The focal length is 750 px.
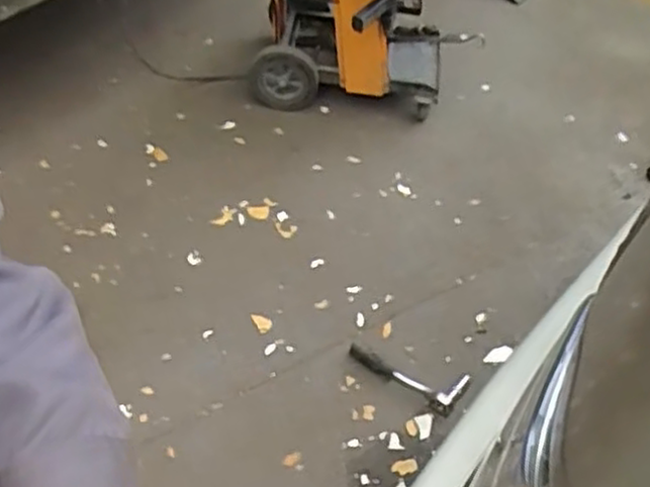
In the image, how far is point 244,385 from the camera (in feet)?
5.113

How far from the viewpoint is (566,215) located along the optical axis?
200.2 cm

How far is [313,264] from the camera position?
1782mm

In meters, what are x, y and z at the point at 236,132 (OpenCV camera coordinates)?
(-0.248, -0.309, 2.083)

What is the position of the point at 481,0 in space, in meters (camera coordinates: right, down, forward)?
(0.528, -0.819, 2.514)

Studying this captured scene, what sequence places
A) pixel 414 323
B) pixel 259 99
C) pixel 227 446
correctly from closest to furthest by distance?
pixel 227 446 → pixel 414 323 → pixel 259 99

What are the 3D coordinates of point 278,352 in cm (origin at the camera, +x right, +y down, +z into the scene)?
(-10.1, 23.6, 162.3)

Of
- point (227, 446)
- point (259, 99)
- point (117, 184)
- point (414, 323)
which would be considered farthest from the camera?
point (259, 99)

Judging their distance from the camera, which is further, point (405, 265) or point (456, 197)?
point (456, 197)

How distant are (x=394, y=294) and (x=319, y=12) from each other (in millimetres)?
886

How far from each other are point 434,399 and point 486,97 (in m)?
1.076

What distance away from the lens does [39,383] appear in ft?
1.030

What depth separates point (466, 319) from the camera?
1.701 meters

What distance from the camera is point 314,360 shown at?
5.326ft

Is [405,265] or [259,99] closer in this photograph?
[405,265]

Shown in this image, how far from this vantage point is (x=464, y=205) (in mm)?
1975

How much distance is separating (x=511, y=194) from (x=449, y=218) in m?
0.226

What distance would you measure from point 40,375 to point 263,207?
60.27 inches

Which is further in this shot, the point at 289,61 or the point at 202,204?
the point at 289,61

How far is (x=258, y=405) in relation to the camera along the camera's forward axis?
1531 millimetres

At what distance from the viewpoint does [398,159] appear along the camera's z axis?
2052 mm

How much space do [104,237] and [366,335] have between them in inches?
25.83

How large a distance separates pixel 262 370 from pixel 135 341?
0.282 m
